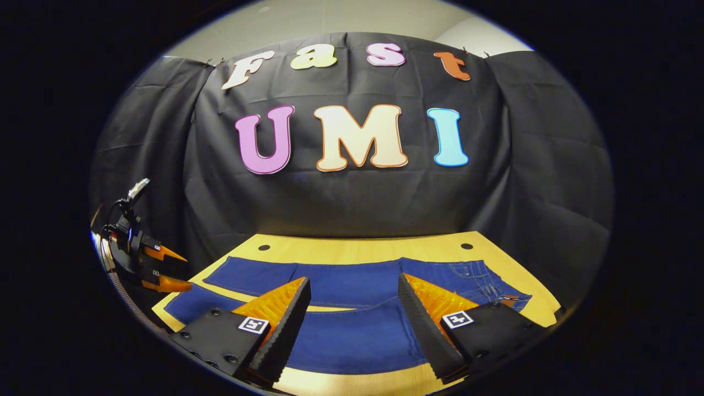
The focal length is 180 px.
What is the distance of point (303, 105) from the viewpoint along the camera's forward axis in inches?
24.72

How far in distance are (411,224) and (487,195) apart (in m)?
0.45

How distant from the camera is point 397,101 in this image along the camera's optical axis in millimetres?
631

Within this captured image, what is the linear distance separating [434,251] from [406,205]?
0.25m

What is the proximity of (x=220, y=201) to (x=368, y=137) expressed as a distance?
815mm

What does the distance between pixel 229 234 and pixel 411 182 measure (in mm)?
976

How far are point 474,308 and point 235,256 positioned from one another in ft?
2.58

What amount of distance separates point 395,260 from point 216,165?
0.94 meters

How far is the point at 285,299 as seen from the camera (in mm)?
103

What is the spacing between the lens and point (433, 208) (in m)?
0.72

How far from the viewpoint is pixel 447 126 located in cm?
63.0

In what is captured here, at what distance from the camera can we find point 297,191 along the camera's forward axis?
72.3 cm

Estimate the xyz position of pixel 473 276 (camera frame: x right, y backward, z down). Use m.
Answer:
(0.356, -0.386, 0.245)

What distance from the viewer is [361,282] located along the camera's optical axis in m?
0.45

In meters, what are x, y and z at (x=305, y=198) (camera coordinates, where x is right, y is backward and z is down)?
(-0.197, -0.733, -0.019)

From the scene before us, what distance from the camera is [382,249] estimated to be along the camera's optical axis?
0.64m

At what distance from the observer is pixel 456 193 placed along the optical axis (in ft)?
2.27

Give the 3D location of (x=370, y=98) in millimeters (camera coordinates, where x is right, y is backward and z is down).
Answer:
(79, -635, -506)
